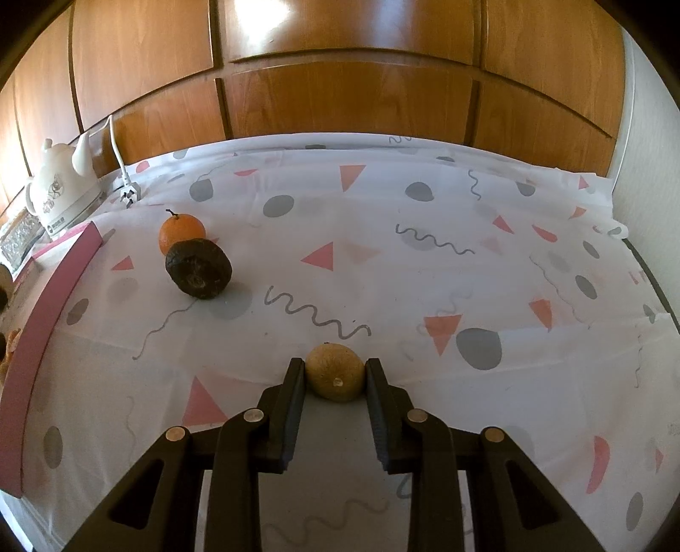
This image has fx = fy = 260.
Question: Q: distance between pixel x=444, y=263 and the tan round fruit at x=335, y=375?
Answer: ~12.0 centimeters

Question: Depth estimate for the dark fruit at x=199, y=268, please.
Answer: Close to 14.0 centimeters.

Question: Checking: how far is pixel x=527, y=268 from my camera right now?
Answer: It's roughly 17.4 centimeters from the lens.

